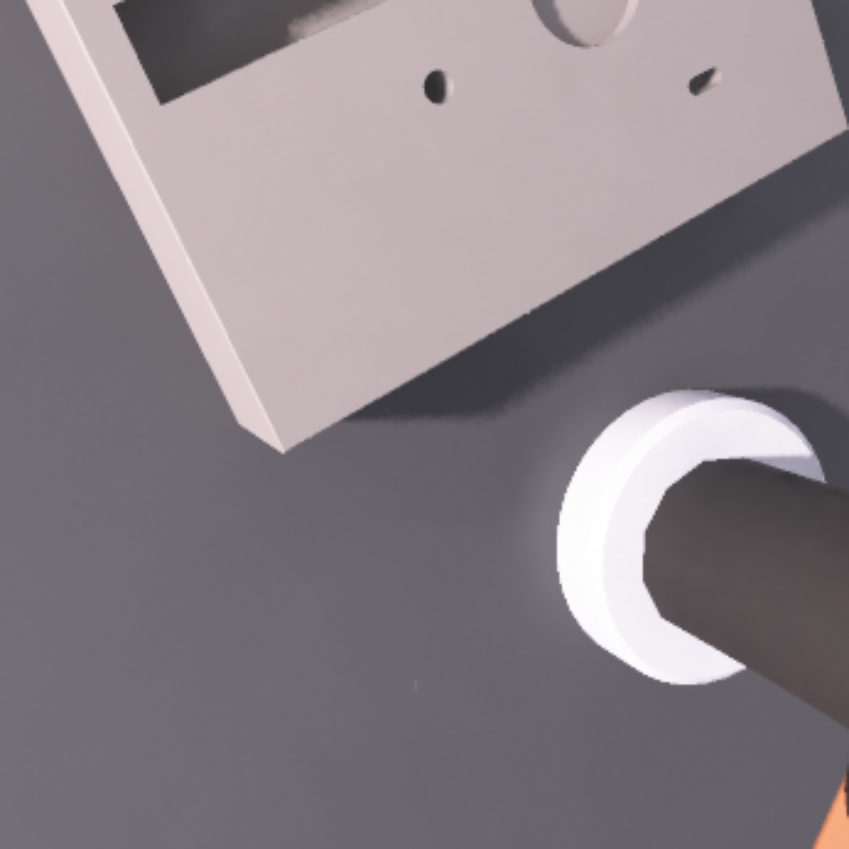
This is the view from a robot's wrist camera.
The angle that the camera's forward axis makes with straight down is 27 degrees.
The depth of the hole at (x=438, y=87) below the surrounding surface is 0.01m.
